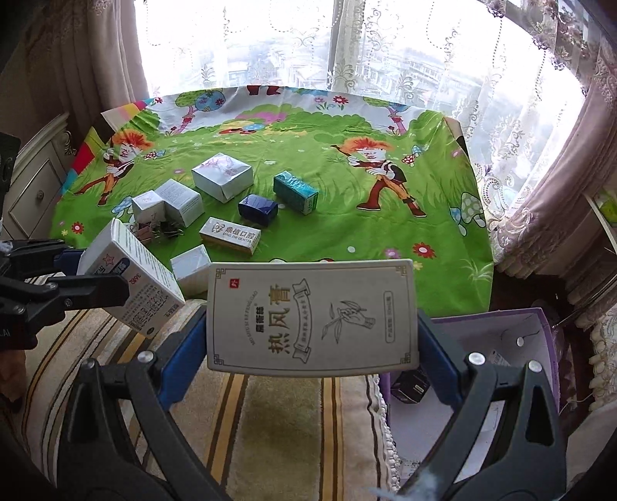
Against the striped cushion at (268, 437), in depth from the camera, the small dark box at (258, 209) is farther.
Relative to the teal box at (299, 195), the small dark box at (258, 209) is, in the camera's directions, 2.1 inches left, 0.8 inches down and 0.7 inches back.
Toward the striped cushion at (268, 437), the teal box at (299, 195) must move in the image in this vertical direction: down.
